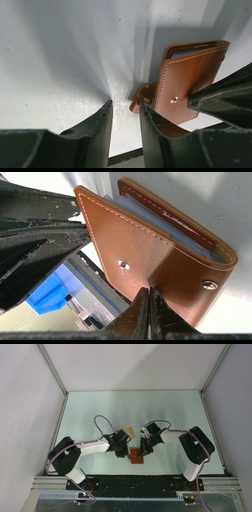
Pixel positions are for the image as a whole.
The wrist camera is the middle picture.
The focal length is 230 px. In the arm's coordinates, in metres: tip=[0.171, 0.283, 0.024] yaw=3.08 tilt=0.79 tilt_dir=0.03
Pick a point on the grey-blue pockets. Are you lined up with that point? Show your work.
Grey-blue pockets: pixel (136, 210)
Where the gripper would land if lowered straight down: (164, 279)
Offset right in the picture ≈ -0.014 m
Offset up in the picture ≈ 0.056 m
Picture right, in the arm's axes = (cos(yaw), sin(yaw)) = (cos(3.08), sin(3.08)) = (-0.998, 0.062)
Picture up, in the arm's axes = (-sin(yaw), cos(yaw)) = (-0.062, -0.998)
Move = offset right × picture right + offset up × picture up = -0.014 × (-0.998, 0.062) + 0.056 × (-0.062, -0.998) = (0.010, -0.057) m
Goal = tip + move = (0.171, 0.283) + (0.010, -0.057) = (0.181, 0.226) m
Distance to move = √(0.010² + (-0.057)²) = 0.058 m
Lined up (within 0.02 m)? 0.058 ≥ 0.02, so no
